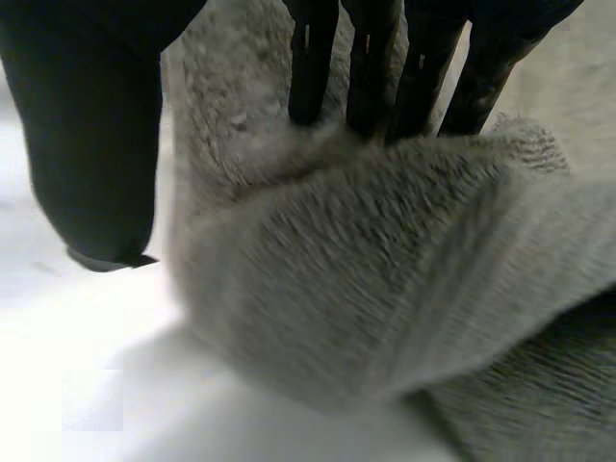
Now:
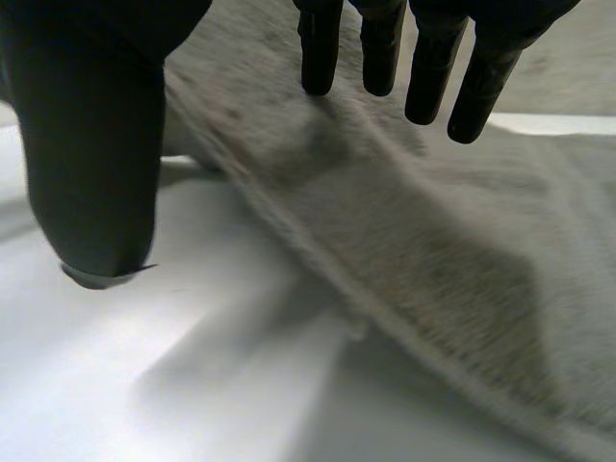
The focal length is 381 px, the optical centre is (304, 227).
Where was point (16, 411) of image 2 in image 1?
[74, 307]
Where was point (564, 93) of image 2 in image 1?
out of view
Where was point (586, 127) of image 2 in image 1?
out of view
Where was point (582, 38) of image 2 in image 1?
out of view
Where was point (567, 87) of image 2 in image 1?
out of view
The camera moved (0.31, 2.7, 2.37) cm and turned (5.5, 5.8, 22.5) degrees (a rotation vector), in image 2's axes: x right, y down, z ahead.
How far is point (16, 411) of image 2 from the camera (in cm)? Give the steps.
In image 1: (74, 307)
Lens distortion: small
With the camera's turn undone = (74, 307) rotated by (-5.5, -5.8, -22.5) degrees = (71, 452)
Disparity in x = 71 - 16 = 55 px
Pixels from centre = 71 - 304 = -233 px
Depth = (focal length × move right - pixels from centre × move ahead) / disparity = (381 × 0.31 - (-233) × 2.37) / 55 = (118.11 - (-552.21)) / 55 = 670.32 / 55 = 12.2 cm
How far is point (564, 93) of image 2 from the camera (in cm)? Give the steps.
In image 1: out of view, so can't triangulate
Depth ≈ 57.0 cm
